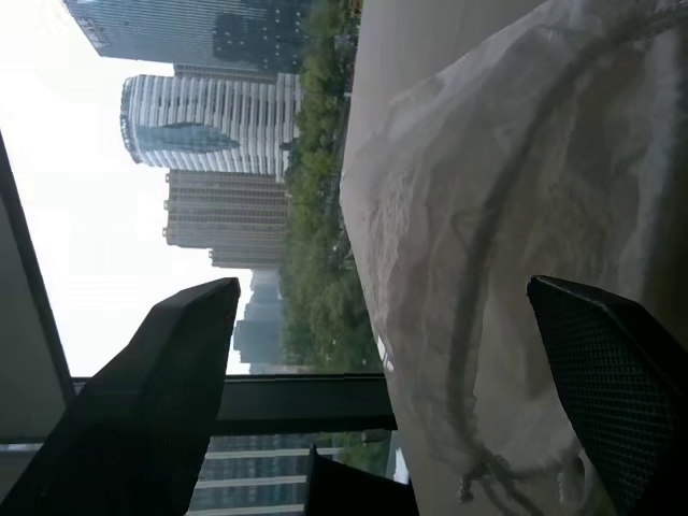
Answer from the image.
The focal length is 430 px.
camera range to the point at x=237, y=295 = 99 mm.
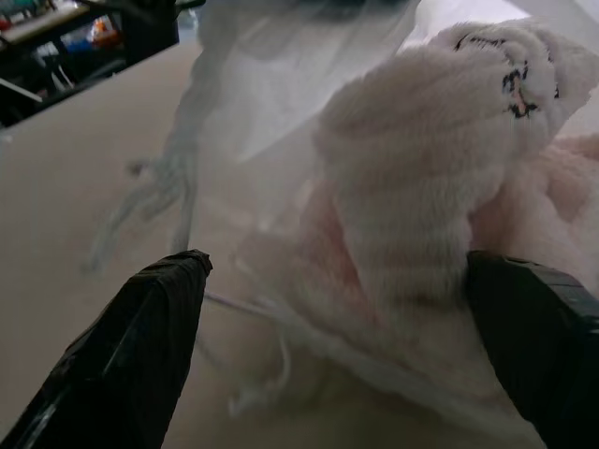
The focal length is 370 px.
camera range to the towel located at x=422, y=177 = 85 mm.
